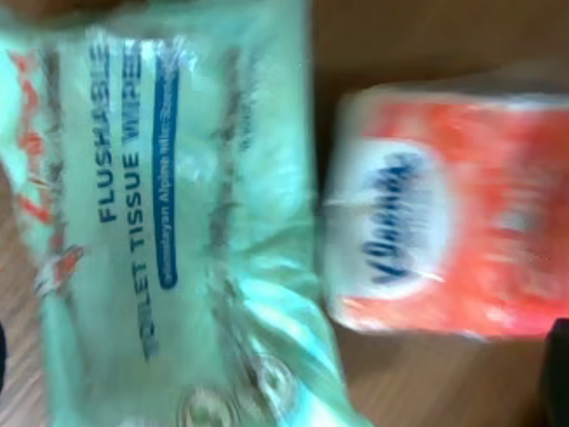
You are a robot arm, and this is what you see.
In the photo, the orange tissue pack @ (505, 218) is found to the right of the gripper.
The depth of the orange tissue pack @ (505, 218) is 127 mm.
